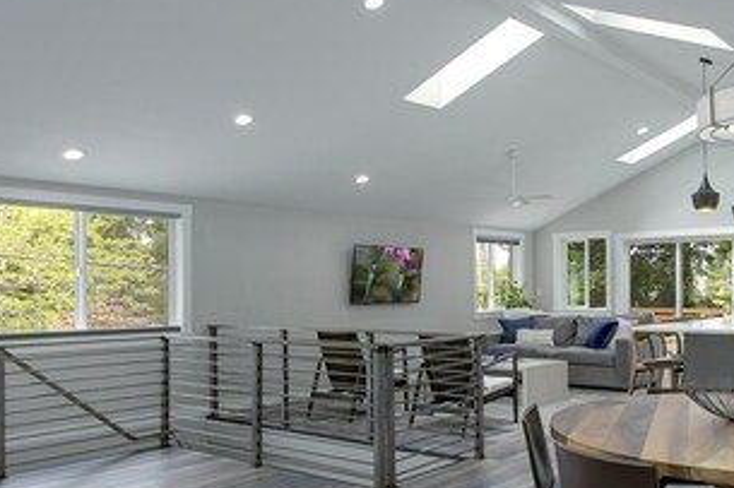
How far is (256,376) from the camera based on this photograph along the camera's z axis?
18.3 feet

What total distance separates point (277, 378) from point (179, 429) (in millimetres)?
1368

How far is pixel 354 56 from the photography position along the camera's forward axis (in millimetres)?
5689

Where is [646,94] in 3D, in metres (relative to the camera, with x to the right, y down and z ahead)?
(2.79, -1.49, 7.57)

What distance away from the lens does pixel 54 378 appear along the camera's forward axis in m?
6.38

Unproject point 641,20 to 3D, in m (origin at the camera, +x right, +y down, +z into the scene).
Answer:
(1.87, -1.52, 5.18)

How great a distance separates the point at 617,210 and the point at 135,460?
7.19m

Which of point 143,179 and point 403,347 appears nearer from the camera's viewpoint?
point 403,347

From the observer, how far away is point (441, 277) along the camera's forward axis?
983 cm

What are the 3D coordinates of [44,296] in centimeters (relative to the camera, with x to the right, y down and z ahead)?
(-249, 43, 664)

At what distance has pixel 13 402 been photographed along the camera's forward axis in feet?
20.4

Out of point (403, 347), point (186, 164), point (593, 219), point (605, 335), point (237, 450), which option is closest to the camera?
point (403, 347)

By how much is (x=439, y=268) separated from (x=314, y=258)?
199cm

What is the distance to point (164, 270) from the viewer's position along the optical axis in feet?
24.2

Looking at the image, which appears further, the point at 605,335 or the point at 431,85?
the point at 605,335

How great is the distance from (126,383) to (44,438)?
2.48 feet

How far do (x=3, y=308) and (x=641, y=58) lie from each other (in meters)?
5.53

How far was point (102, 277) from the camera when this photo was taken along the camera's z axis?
22.9 feet

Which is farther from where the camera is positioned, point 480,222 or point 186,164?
point 480,222

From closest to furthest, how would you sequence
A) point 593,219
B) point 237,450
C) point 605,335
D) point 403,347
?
point 403,347 < point 237,450 < point 605,335 < point 593,219

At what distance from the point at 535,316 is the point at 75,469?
654 cm

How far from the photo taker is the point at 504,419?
6.97m

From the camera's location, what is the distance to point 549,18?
5.60 meters
